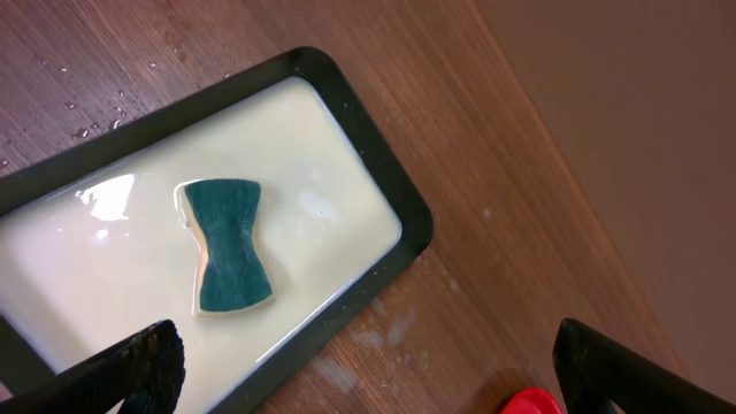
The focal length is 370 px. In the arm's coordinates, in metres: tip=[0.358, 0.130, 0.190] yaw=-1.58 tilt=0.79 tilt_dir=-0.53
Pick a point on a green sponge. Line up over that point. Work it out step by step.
Green sponge: at (234, 286)
Spot straight below the gripper: (248, 307)
Error right in the picture ≈ -0.010 m
Error up in the picture ≈ 0.013 m
Picture right, in the arm's axes = (cos(yaw), sin(yaw)) = (cos(-1.58), sin(-1.58)) = (-0.009, -1.000)
Picture up, in the arm's axes = (-sin(yaw), cos(yaw)) = (1.000, -0.009)
Move = error right * picture right + error up * picture up = -0.010 * (-0.009, -1.000) + 0.013 * (1.000, -0.009) = (0.013, 0.010) m
Target = tip + move = (0.358, 0.130) + (0.013, 0.010) = (0.371, 0.140) m
Length of the move = sqrt(0.013^2 + 0.010^2) = 0.016 m
Already lined up (within 0.02 m)? 0.016 < 0.02, so yes
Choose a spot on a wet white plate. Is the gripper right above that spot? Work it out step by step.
Wet white plate: at (100, 251)
Spot straight below the gripper: (248, 307)
Error right in the picture ≈ -0.090 m
Error up in the picture ≈ 0.034 m
Picture right, in the arm's axes = (cos(yaw), sin(yaw)) = (cos(-1.58), sin(-1.58)) = (-0.009, -1.000)
Picture up, in the arm's axes = (-sin(yaw), cos(yaw)) = (1.000, -0.009)
Move = error right * picture right + error up * picture up = -0.090 * (-0.009, -1.000) + 0.034 * (1.000, -0.009) = (0.035, 0.090) m
Target = tip + move = (0.358, 0.130) + (0.035, 0.090) = (0.393, 0.220) m
Length of the move = sqrt(0.035^2 + 0.090^2) = 0.097 m
Lined up (within 0.02 m)? 0.097 >= 0.02, so no
